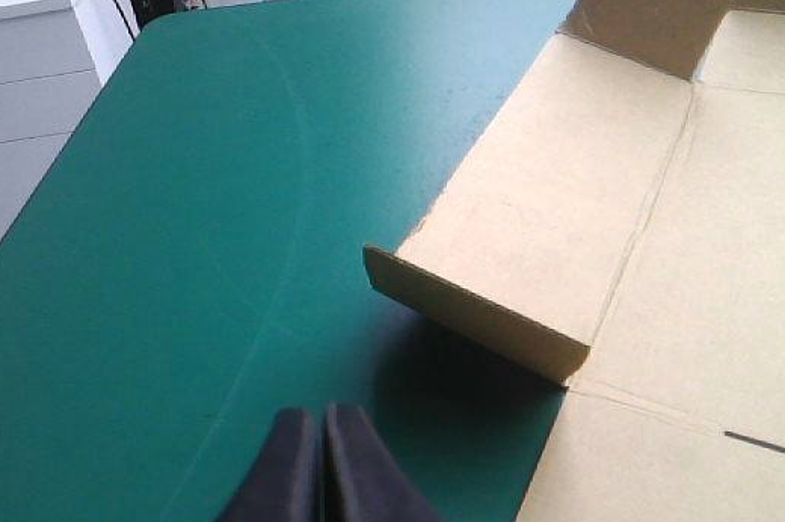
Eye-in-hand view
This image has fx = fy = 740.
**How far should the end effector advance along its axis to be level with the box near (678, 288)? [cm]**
approx. 23.0 cm

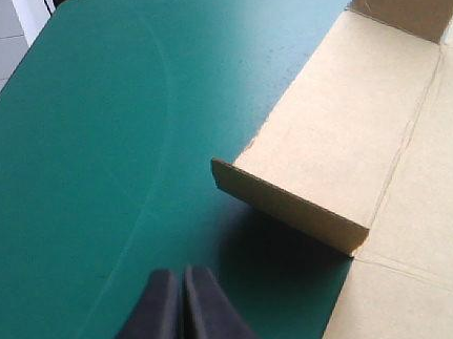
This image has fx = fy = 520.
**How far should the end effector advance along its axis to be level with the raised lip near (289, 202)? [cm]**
approx. 18.2 cm

